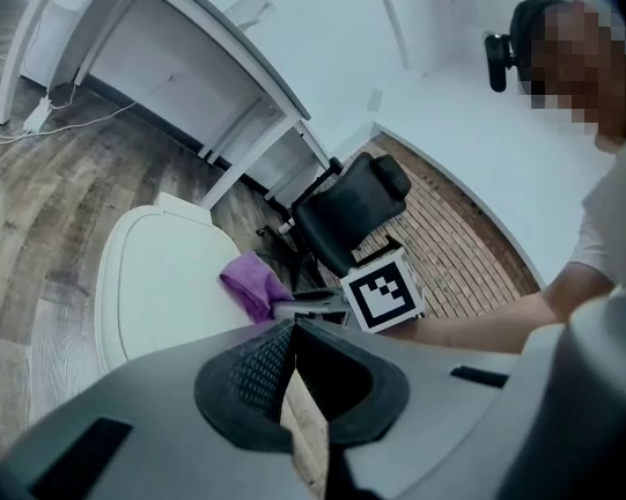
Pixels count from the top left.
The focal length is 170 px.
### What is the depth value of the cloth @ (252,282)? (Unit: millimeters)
~243 millimeters.

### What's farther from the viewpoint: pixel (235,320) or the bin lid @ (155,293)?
Pixel (235,320).

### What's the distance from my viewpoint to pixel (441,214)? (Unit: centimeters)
~117.5 centimeters.

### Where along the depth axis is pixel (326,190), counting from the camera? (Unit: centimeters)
~114.2 centimeters.

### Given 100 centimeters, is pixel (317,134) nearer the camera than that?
No.

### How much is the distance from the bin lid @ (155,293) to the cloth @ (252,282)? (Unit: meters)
~0.128 meters.

